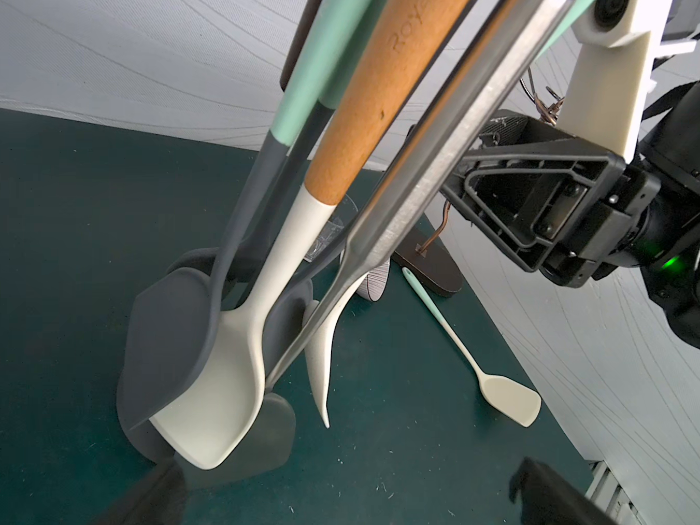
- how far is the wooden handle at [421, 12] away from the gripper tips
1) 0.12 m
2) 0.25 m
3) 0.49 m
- 1
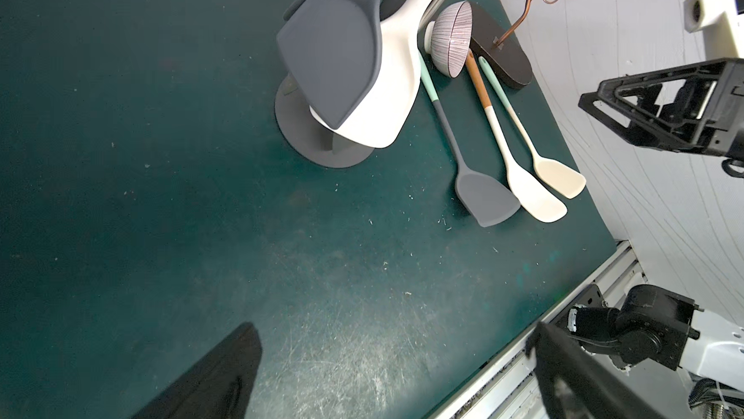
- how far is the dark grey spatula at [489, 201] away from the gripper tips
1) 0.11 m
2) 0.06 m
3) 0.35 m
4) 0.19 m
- 3
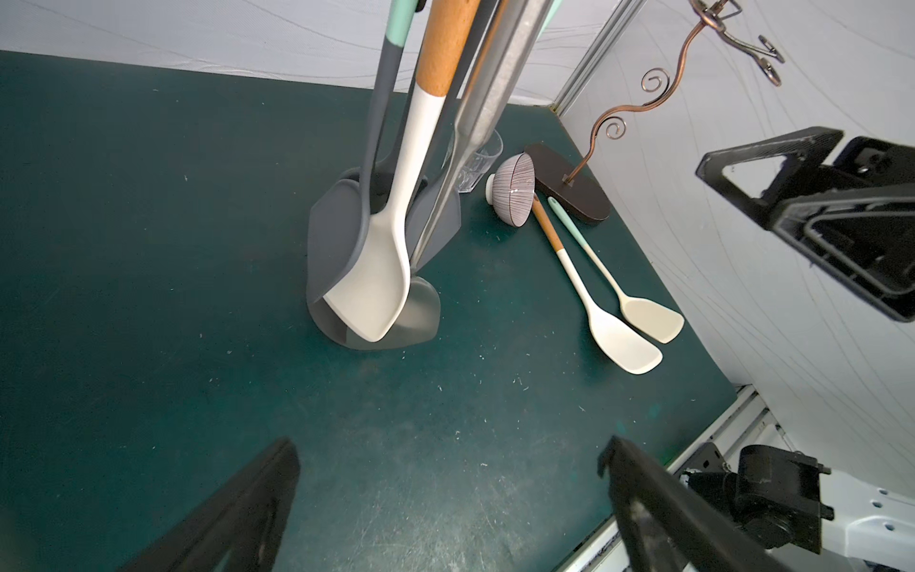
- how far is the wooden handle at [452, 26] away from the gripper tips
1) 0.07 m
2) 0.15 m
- 2
